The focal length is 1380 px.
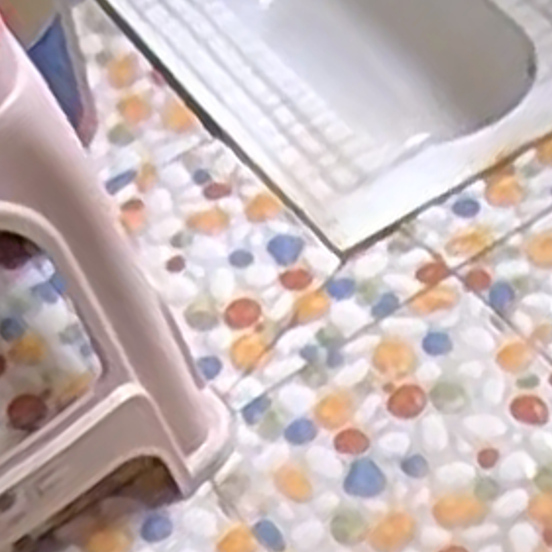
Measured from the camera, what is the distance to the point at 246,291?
129.9cm

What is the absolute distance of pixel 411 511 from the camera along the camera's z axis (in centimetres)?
112.5

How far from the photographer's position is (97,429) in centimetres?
105.3

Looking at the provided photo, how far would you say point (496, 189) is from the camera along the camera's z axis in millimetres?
1351

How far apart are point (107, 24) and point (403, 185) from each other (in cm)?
41.5

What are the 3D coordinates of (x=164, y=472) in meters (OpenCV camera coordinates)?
(-0.095, 0.166, 1.172)

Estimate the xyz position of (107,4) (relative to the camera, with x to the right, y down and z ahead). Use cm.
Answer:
(-18.8, -30.3, 158.8)

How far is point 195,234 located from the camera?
135.2 centimetres

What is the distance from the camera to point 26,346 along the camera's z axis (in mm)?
1288

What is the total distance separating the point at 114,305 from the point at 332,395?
0.944 feet

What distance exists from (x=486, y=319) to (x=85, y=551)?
407 mm

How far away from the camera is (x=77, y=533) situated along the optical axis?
1143mm

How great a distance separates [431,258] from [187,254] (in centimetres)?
23.3

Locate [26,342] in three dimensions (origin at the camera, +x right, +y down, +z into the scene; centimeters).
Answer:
(-22.9, 6.2, 129.1)

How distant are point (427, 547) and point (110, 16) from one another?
2.481 feet

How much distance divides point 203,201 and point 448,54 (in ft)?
1.31

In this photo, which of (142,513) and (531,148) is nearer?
(142,513)

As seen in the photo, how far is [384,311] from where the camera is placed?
1.26m

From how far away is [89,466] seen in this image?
1.03 meters
